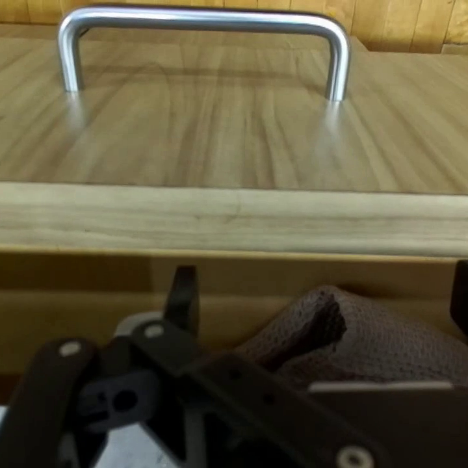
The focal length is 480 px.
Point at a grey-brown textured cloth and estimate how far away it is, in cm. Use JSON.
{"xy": [334, 338], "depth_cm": 28.6}
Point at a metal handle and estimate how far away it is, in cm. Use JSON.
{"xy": [181, 21], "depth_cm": 16.5}
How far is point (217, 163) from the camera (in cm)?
13.6
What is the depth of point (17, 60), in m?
0.210
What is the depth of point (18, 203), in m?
0.124
